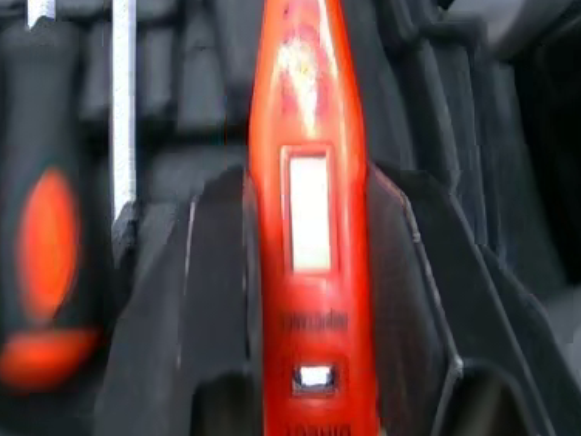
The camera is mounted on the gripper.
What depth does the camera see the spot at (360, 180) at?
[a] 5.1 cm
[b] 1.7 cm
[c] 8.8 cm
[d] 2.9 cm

c

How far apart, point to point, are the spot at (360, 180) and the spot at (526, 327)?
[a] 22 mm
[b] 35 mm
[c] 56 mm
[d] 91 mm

b

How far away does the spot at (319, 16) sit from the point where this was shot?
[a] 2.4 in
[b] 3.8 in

b

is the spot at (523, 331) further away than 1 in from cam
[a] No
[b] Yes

b

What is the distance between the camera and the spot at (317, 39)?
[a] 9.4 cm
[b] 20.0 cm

a

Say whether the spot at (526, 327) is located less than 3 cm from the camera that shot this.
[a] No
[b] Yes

a

